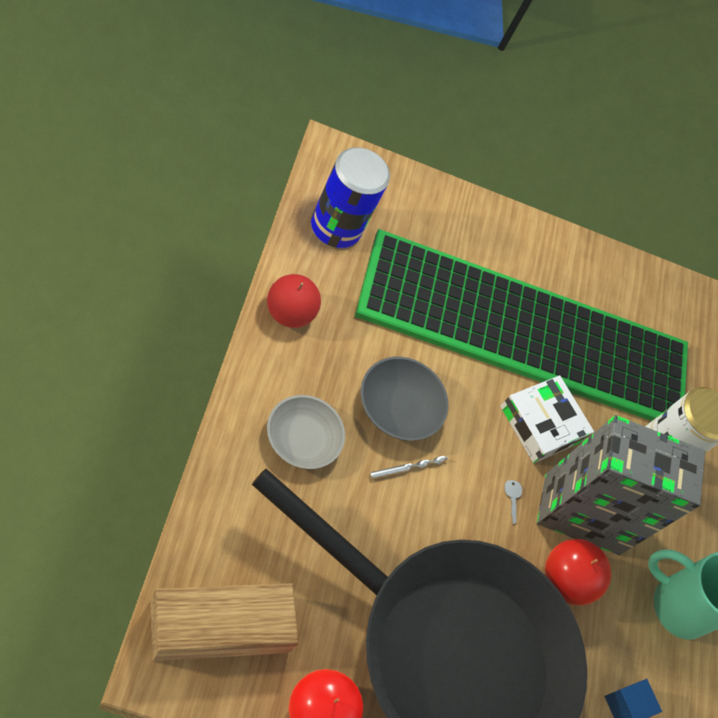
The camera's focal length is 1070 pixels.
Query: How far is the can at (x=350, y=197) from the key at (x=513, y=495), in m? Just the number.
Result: 0.39
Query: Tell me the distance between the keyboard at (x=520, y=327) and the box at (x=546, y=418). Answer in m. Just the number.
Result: 0.13
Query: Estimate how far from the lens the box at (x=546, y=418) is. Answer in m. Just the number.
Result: 1.25
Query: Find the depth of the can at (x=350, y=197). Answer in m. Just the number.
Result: 1.23
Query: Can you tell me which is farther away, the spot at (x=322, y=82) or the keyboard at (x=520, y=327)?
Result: spot at (x=322, y=82)
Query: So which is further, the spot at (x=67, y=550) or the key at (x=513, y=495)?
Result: spot at (x=67, y=550)
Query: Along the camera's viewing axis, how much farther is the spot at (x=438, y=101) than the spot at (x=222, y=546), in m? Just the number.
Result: 1.30
